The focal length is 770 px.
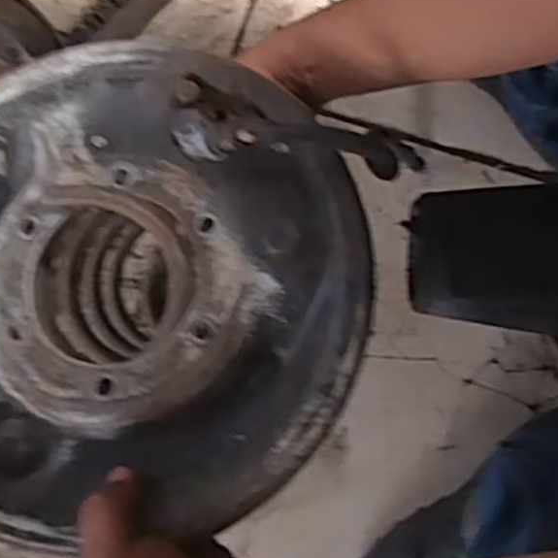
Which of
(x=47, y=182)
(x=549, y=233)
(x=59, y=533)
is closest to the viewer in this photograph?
(x=59, y=533)

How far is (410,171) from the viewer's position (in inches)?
27.80

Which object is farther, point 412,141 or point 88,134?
point 412,141

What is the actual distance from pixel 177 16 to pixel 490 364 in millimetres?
446

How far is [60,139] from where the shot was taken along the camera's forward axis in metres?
0.443

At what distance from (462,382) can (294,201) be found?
0.342m

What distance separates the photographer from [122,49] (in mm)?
440

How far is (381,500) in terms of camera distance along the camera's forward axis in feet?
2.326

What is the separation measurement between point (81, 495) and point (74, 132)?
0.643 feet

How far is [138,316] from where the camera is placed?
72.2cm

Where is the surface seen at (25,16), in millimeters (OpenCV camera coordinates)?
(-243, -251, 721)

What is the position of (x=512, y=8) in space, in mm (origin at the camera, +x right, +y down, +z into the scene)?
(120, -138, 378)

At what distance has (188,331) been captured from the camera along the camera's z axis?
0.415 m

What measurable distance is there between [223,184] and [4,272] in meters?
0.129

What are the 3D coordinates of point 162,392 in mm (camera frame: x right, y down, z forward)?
(-60, 57, 411)

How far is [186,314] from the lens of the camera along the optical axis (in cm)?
41.7

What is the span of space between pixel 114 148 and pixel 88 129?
0.063 feet

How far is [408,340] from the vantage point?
2.313 feet

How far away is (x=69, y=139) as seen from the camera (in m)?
0.442

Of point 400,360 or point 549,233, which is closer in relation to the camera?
point 549,233

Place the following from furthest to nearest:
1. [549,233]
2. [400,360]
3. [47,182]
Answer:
[400,360]
[549,233]
[47,182]

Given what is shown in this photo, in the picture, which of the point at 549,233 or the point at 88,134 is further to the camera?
the point at 549,233

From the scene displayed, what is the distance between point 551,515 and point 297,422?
0.231m
